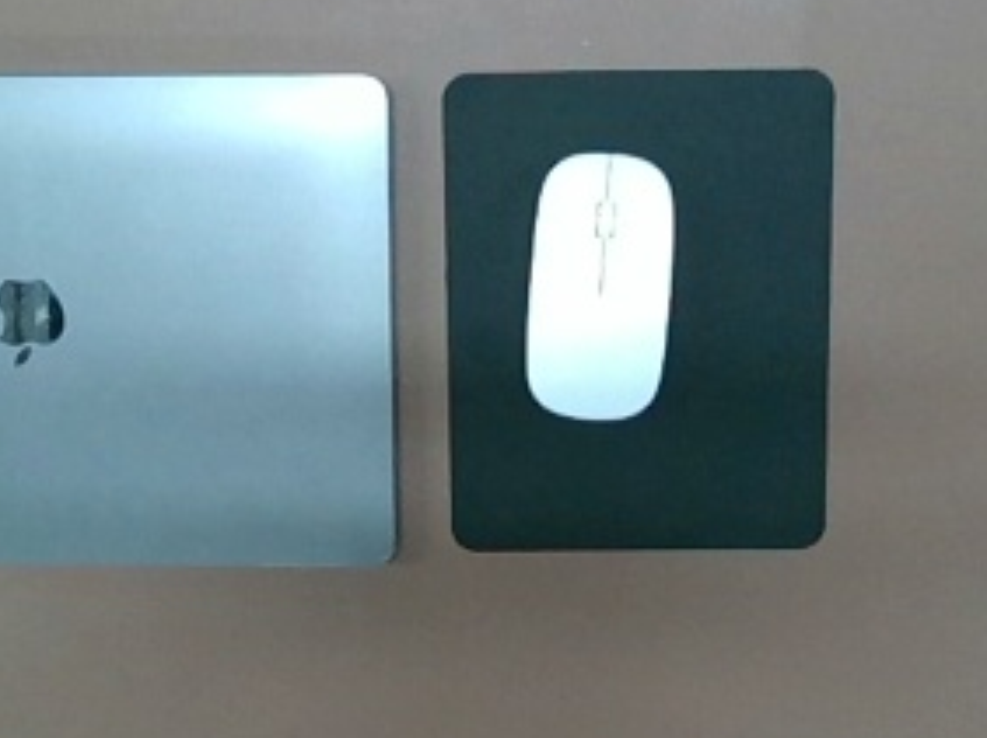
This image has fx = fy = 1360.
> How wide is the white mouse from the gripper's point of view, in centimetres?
Approx. 6.0 cm.
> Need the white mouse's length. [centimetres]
Approx. 11.3 cm.
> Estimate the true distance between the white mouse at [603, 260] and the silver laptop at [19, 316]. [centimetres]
Approx. 25.0 cm.
